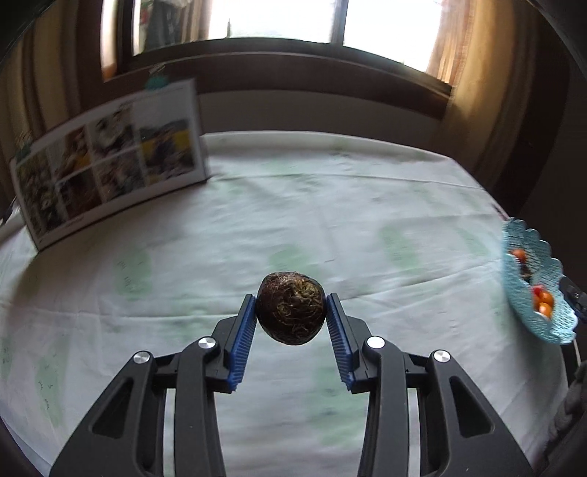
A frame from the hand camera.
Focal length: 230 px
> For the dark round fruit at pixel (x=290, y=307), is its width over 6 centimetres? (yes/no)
No
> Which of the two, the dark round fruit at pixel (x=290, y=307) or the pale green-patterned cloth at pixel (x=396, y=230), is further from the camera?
The pale green-patterned cloth
